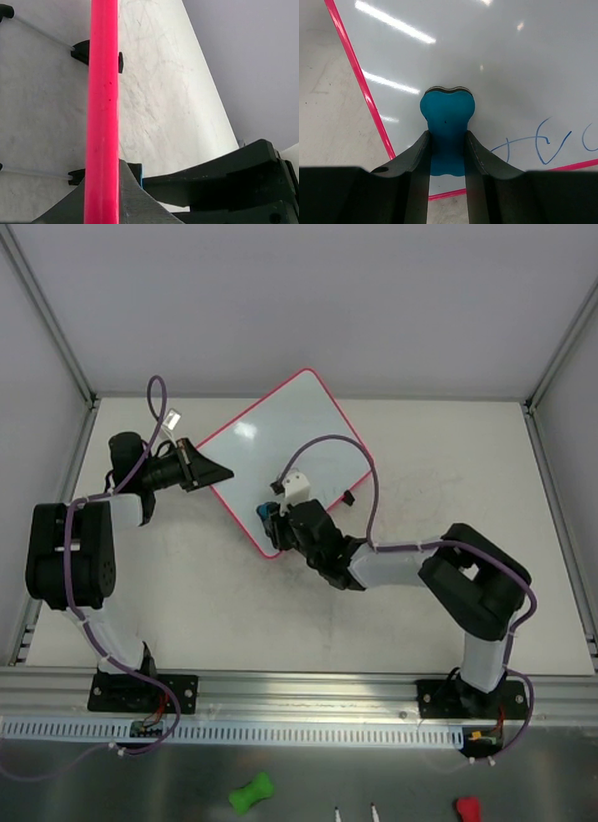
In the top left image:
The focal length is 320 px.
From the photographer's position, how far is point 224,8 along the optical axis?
0.833 m

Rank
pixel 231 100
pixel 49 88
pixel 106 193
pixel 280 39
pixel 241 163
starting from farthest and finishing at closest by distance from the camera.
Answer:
pixel 231 100 → pixel 280 39 → pixel 49 88 → pixel 241 163 → pixel 106 193

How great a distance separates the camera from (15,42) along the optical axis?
0.301 meters

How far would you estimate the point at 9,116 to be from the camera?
0.885ft

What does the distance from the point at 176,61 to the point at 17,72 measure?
0.408 m

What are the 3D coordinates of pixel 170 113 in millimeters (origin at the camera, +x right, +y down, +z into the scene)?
(35, 3, 566)

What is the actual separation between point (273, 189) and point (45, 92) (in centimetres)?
22.2

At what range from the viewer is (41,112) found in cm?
30.4

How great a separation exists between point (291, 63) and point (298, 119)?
0.501 feet

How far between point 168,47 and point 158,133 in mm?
211

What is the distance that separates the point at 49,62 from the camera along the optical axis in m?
0.334

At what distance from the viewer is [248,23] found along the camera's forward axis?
32.63 inches

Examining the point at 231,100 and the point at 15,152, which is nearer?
the point at 15,152

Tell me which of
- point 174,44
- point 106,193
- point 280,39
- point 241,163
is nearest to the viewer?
point 106,193

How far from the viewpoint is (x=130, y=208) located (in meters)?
0.087

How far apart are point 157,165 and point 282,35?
0.524 meters

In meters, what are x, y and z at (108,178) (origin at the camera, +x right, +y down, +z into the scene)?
(-0.009, 0.015, 0.071)

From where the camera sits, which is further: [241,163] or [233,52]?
[233,52]

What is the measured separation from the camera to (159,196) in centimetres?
27.8

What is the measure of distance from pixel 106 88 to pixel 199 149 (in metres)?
0.580

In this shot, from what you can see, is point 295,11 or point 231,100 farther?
point 231,100

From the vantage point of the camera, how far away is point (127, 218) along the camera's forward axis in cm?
8.0

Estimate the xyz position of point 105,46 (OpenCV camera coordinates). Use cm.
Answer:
(-1.1, -1.6, 8.1)
